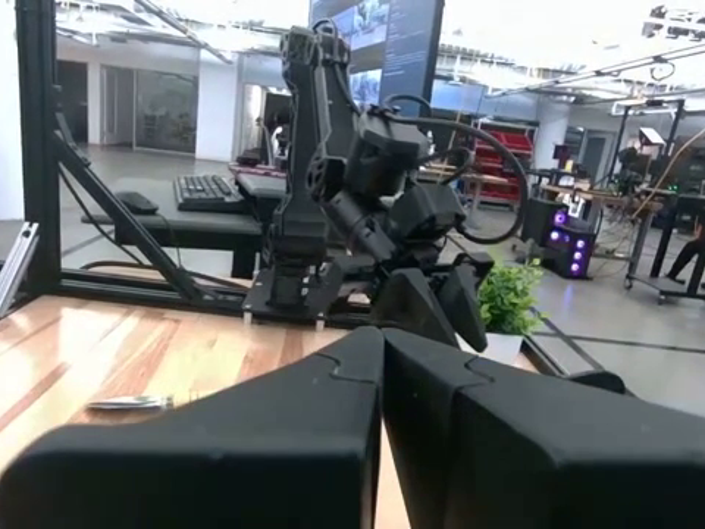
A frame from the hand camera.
The camera sees the spot at pixel x=695, y=257 at a depth of 408 cm.
Seen from the camera, the spot at pixel x=669, y=153 lies at a depth of 397 cm.
Of the spot at pixel x=651, y=210 and the spot at pixel x=657, y=60, the more remote from the camera is the spot at pixel x=657, y=60.
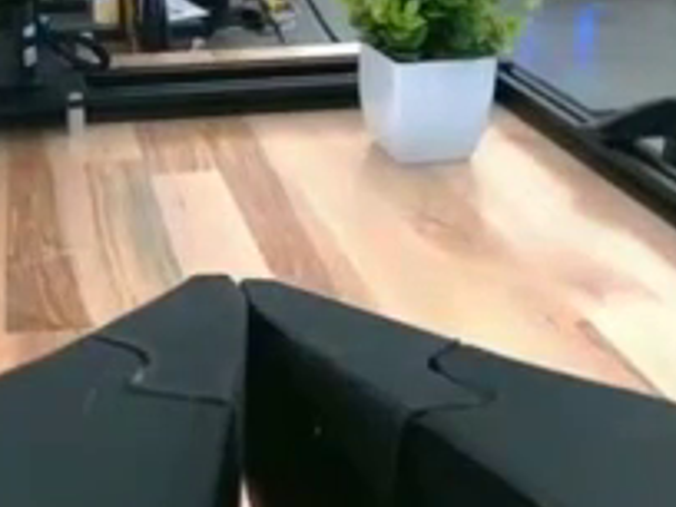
The camera sees the spot at pixel x=226, y=230 at a depth of 59 cm.
Seen from the camera, the spot at pixel x=594, y=336 lies at a depth of 51 cm.
Of the spot at pixel x=326, y=154 and the spot at pixel x=647, y=71, the more remote from the camera is the spot at pixel x=647, y=71.
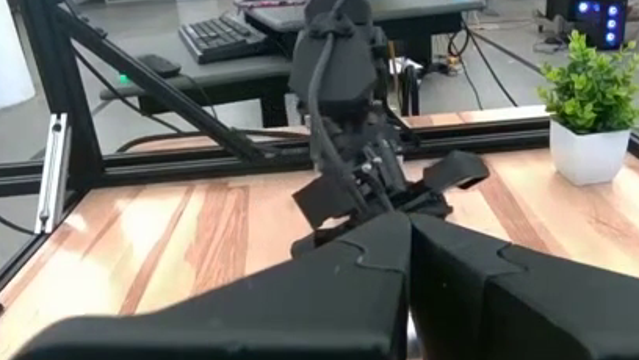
The camera sees the spot at pixel x=152, y=218 at a depth of 61 cm.
Seen from the camera, the spot at pixel x=284, y=147 lies at a depth of 73 cm.
Of the spot at pixel x=191, y=163 and the spot at pixel x=578, y=35, the more remote from the camera is the spot at pixel x=191, y=163.
